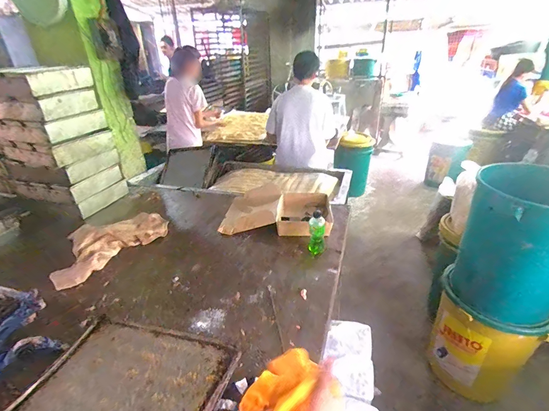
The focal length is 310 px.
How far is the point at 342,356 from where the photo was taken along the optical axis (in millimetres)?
1288

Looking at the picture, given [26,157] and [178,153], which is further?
[178,153]

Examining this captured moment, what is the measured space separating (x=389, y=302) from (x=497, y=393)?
0.904 m

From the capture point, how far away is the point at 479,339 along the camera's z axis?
4.277 ft

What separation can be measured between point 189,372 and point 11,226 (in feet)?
4.237

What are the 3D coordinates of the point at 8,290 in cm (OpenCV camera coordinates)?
(-90.8, 29.3, 106.6)

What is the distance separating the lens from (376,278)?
2460mm

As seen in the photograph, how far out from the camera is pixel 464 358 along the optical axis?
1.350 metres

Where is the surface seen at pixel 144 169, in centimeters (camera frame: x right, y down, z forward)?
(-86.8, -23.7, 208.8)

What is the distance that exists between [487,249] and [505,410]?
682mm

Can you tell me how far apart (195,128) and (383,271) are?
6.458 ft

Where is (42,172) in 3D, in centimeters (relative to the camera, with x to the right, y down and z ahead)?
(-110.5, -15.5, 150.0)

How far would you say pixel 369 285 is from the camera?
242.7 centimetres

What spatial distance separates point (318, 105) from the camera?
2.132m

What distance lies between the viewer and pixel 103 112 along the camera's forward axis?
1.608 metres

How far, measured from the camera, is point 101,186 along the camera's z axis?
163.6 centimetres

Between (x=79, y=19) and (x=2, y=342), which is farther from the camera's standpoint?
(x=79, y=19)

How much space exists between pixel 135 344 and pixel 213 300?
24.2 centimetres

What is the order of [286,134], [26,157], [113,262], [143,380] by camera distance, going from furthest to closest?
[286,134], [26,157], [113,262], [143,380]

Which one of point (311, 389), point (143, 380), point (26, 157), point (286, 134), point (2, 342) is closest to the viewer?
point (311, 389)

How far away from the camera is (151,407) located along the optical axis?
0.681m

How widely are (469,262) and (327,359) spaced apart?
0.774 meters

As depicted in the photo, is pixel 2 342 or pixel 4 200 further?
pixel 4 200
